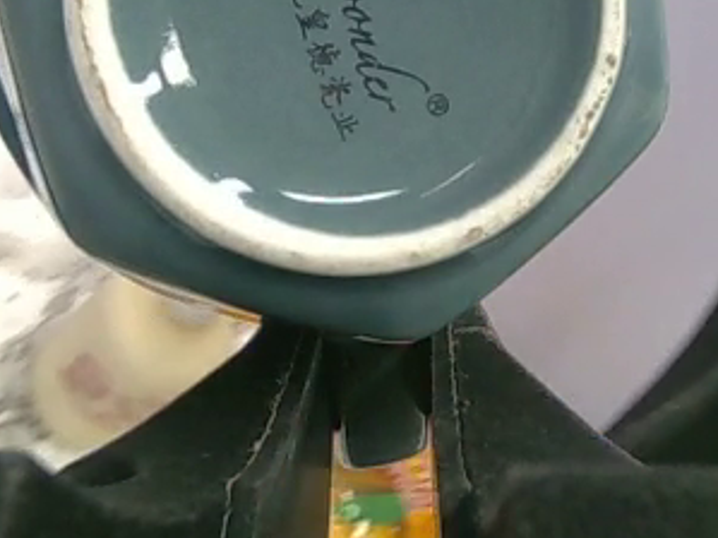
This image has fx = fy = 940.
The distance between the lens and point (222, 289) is 9.1 cm.
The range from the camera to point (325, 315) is 9.3 cm.
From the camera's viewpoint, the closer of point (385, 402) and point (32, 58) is point (32, 58).
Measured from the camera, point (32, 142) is 8.8 cm away.
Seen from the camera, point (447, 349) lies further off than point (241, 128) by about 2.1 cm.
